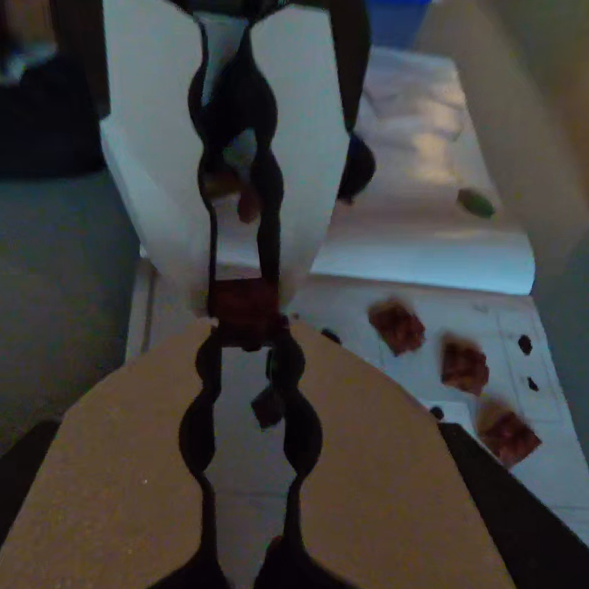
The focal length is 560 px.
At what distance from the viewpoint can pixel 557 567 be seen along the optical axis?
6.9cm

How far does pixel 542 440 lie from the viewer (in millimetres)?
217

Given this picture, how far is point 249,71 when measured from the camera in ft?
0.555

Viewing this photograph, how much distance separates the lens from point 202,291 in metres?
0.145

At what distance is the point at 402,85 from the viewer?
35.7 cm

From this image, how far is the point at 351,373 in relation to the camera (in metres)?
0.106

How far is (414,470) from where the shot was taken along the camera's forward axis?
8.3cm

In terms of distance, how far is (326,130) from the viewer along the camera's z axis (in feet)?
0.552
